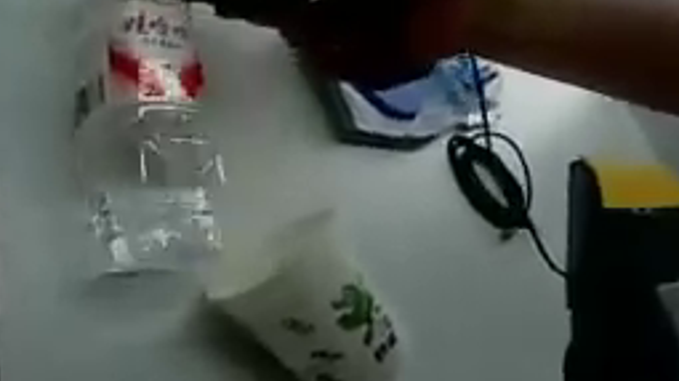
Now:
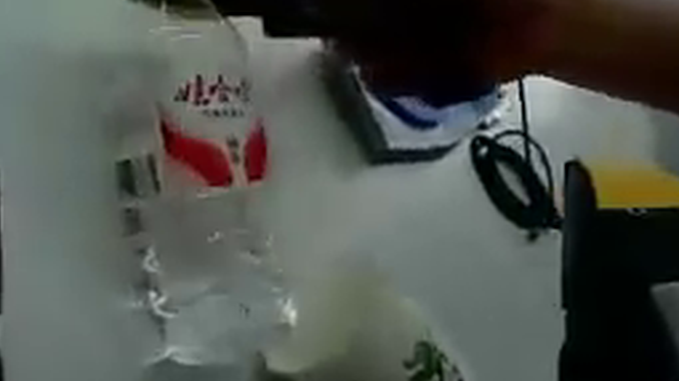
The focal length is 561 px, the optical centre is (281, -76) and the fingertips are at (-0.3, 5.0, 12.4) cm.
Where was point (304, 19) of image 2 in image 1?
out of view
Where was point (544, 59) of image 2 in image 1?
[466, 36]
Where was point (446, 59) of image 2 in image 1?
[380, 38]
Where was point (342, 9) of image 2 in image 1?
out of view
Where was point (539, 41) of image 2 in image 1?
[457, 17]
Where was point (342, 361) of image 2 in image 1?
[269, 291]
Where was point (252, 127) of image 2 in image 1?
[188, 59]
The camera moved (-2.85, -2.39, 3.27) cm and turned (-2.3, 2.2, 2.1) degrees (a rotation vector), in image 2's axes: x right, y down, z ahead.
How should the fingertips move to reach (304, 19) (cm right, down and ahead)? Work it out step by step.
Same point in image 1: out of view, so can't triangulate
Depth ≈ 27.9 cm
Right of the camera = (x − centre x) × depth / focal length = (304 − 281) × 27.9 / 561 = 1.1 cm
Down from the camera = (y − centre y) × depth / focal length = (19 − (-76)) × 27.9 / 561 = 4.7 cm
From the fingertips = (right, down, depth) − fingertips = (1.1, 4.7, 27.9) − (-0.3, 5.0, 12.4) = (1.4, -0.3, 15.5) cm
Between the fingers? no
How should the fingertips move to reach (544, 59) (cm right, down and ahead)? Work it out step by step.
Same point in image 1: (466, 36)
Lens distortion: too large to triangulate
Depth ≈ 25.5 cm
Right of the camera ≈ 13.3 cm
Down from the camera ≈ 6.8 cm
From the fingertips = (right, down, depth) − fingertips = (13.3, 6.8, 25.5) − (-0.3, 5.0, 12.4) = (13.6, 1.8, 13.1) cm
Between the fingers? no
